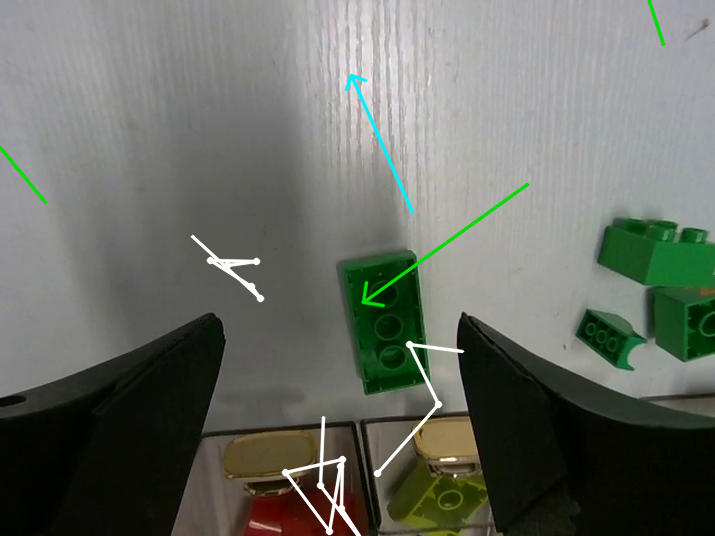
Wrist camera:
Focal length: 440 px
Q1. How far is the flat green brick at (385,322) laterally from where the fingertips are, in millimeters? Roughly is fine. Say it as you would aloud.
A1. Nineteen millimetres right.

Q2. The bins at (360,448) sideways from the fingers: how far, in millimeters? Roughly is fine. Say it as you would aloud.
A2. Eight millimetres right.

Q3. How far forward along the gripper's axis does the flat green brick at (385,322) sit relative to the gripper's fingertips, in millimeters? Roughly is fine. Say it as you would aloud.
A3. Twenty-eight millimetres.

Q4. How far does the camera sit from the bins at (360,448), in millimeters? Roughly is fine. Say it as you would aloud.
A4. Two hundred six millimetres.

